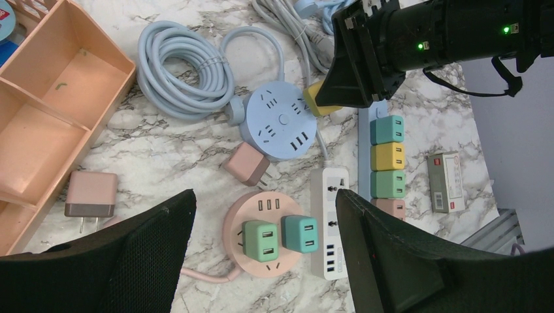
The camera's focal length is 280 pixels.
- Distance from the end of the fingers to the white power strip at <329, 178>, please. [mm]
- Roughly 271 mm.
- In gripper-forward terms, how far away is the yellow plug at <320, 111> from the tips (mm)?
- Roughly 205 mm.
- Operator check: the yellow plug at <320, 111> left or right of TCP?
- Right, I think.
- Which way is the round blue socket hub at <277, 127> from the fingertips, left or right, and how far (mm)?
- 7 mm right, approximately.
